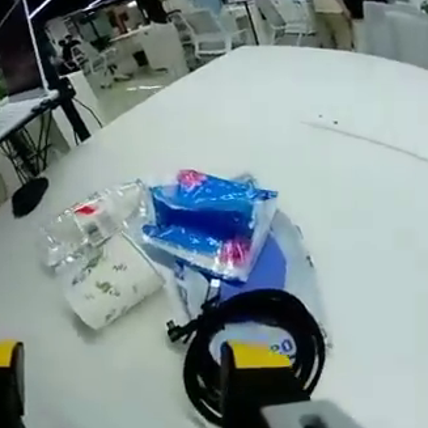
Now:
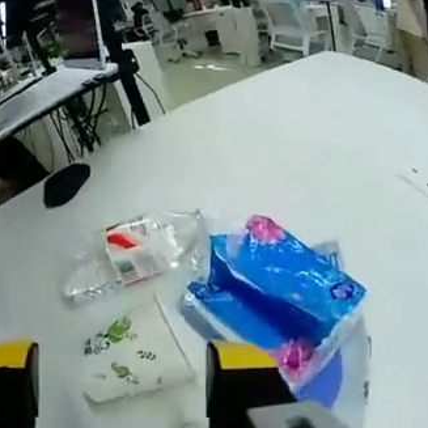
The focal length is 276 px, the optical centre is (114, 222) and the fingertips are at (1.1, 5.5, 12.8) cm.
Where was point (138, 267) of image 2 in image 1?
[101, 228]
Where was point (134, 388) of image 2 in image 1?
[117, 302]
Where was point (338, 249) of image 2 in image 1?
[252, 177]
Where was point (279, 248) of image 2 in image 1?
[205, 186]
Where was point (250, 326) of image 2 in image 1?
[195, 242]
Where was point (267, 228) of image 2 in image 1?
[193, 177]
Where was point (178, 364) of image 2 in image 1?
[147, 272]
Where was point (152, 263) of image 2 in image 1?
[112, 223]
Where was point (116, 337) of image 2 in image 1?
[94, 264]
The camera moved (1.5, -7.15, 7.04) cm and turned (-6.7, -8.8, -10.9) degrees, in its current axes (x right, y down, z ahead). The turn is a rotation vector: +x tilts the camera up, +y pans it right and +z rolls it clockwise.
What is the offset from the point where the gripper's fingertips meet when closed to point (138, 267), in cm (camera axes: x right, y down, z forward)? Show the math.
Same point in image 1: (101, 228)
Lens distortion: small
Without the rotation = (101, 228) rotated by (6.7, 8.8, 10.9) degrees = (146, 197)
Parallax in y = 197 − 267 = -70 px
Pixels from centre = 197 − 222 = -25 px
Depth = (focal length × move down − pixels from centre × move ahead) ÷ parallax = (276 × (-7.15) − (-25) × 7.04) ÷ (-70) = (-1973.4 − (-176)) ÷ (-70) = -1797.4 ÷ (-70) = 25.7 cm
Right of the camera = (x − centre x) × depth ÷ focal length = (138 − 114) × 25.7 ÷ 276 = 2.2 cm
Down from the camera = (y − centre y) × depth ÷ focal length = (267 − 222) × 25.7 ÷ 276 = 4.2 cm
From the fingertips = (right, down, depth) − fingertips = (2.2, 4.2, 25.7) − (1.1, 5.5, 12.8) = (1.1, -1.3, 12.9) cm
Would closing now pinch that exact spot? no
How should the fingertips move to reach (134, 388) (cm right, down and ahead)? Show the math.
Same point in image 1: (117, 302)
Lens distortion: too large to triangulate
Estimated depth ≈ 16.8 cm
Right of the camera ≈ 1.4 cm
Down from the camera ≈ 11.7 cm
From the fingertips = (right, down, depth) − fingertips = (1.4, 11.7, 16.8) − (1.1, 5.5, 12.8) = (0.3, 6.2, 4.0) cm
Would closing now pinch that exact spot? no
